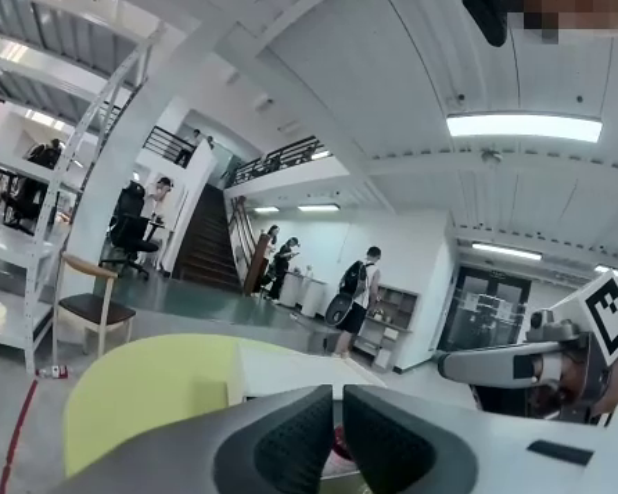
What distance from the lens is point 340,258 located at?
13.478 feet

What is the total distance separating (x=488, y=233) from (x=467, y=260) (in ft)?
4.979

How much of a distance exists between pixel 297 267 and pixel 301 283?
56.7 cm

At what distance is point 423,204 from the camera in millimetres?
3314

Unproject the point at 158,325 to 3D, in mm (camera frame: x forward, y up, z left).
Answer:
(1479, -590, 1256)

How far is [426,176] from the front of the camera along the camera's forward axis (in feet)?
8.671

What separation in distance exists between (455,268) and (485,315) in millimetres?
1436

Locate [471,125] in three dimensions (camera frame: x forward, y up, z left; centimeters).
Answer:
(125.8, 99.2, -119.4)

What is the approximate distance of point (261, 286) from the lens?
4.390 meters

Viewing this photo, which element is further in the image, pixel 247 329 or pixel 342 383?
pixel 247 329

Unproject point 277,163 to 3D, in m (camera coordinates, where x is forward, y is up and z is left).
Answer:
(5.208, 2.096, 0.789)

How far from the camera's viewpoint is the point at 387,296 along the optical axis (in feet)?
10.603

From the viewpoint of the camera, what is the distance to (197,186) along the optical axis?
3281 mm

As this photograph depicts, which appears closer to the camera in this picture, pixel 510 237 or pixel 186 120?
pixel 510 237

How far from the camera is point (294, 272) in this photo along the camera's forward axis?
4419mm

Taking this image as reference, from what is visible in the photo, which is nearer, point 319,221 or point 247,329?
point 247,329

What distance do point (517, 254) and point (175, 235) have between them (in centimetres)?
552.2

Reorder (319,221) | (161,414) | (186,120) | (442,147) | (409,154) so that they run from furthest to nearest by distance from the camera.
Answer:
(186,120)
(319,221)
(409,154)
(442,147)
(161,414)

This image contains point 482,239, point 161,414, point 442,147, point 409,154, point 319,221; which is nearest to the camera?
point 161,414

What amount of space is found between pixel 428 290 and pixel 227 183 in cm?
685.1

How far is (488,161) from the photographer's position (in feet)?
4.803

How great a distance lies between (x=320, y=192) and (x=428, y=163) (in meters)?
2.202

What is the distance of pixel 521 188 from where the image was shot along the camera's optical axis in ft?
5.996
